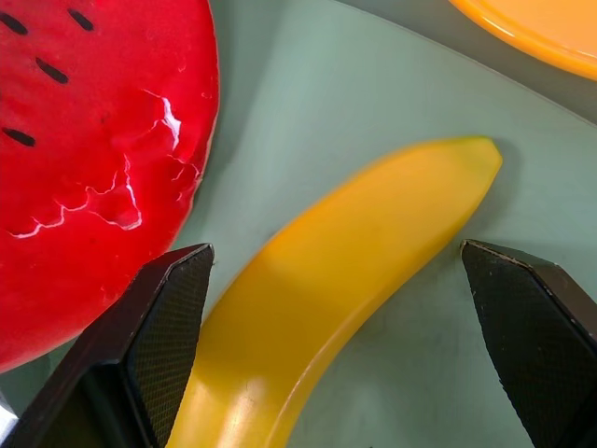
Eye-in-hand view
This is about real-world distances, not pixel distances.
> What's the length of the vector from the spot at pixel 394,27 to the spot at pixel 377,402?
Approx. 0.113 metres.
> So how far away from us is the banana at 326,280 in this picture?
Approx. 0.094 metres.
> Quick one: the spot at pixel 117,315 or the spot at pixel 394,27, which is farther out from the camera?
The spot at pixel 394,27.
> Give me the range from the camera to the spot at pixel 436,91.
Approx. 0.109 metres.
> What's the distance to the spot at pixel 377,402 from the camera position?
Approx. 0.101 metres.
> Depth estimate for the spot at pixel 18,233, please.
Approx. 0.098 metres.
